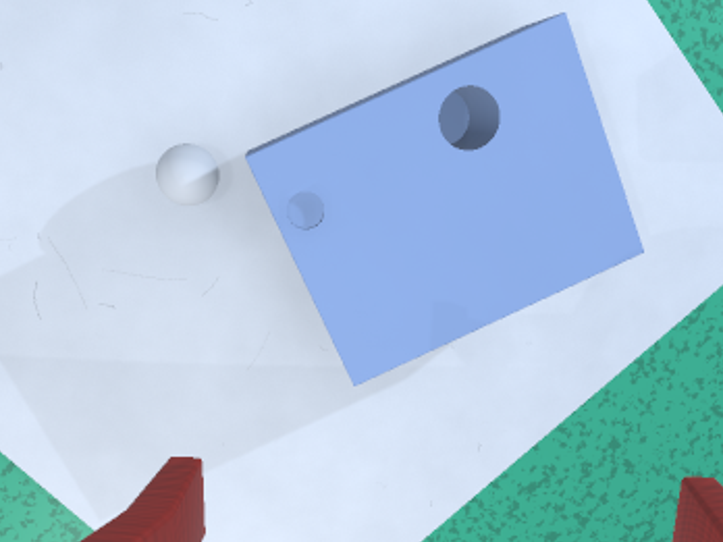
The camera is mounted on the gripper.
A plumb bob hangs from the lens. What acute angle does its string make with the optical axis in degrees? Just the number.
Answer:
13
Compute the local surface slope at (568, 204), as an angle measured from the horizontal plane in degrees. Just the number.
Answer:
0
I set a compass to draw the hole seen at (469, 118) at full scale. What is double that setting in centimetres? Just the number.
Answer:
3
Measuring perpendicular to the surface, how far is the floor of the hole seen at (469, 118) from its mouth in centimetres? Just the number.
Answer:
5
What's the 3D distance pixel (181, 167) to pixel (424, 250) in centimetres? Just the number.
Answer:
12
